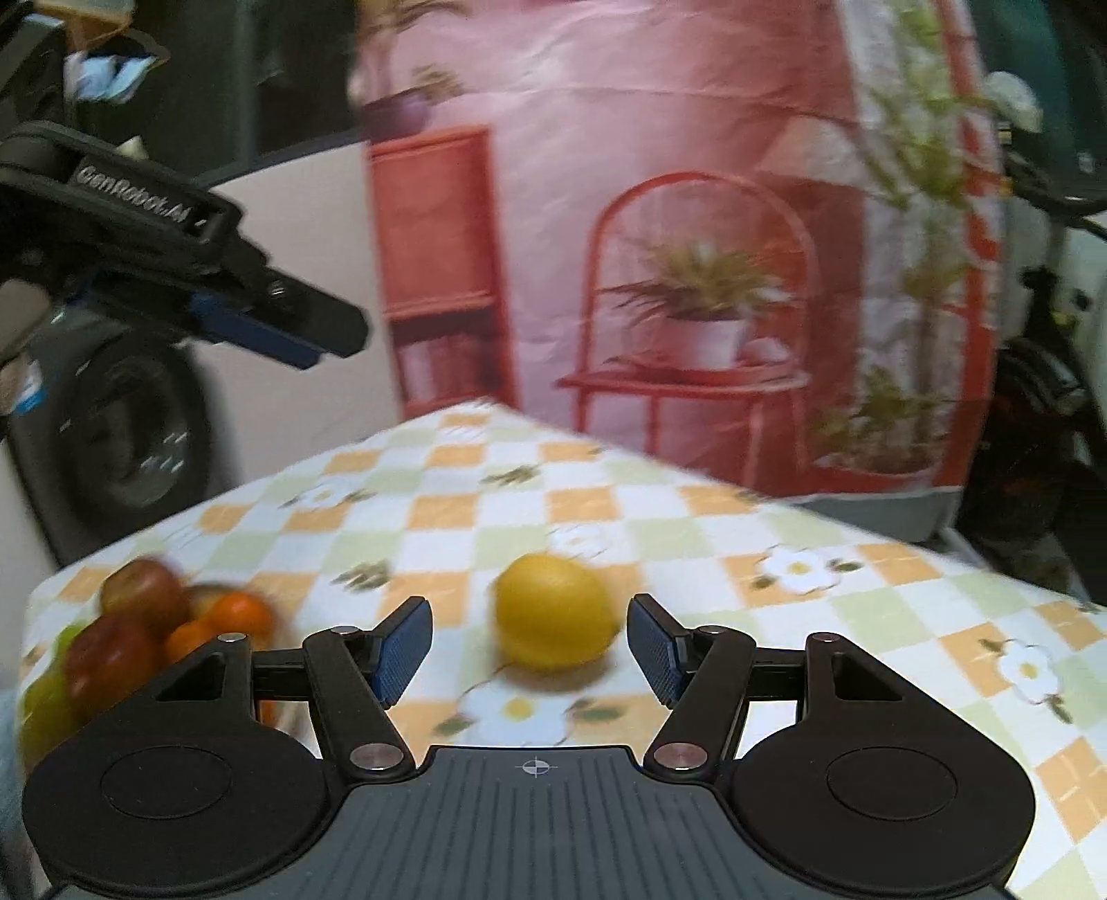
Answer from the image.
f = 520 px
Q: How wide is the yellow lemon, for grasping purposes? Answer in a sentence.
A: The span of the yellow lemon from edge to edge is 0.059 m.
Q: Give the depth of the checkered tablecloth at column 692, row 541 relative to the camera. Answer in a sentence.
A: The picture puts the checkered tablecloth at a depth of 0.345 m.
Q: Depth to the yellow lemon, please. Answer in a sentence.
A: The range from the camera to the yellow lemon is 0.227 m.
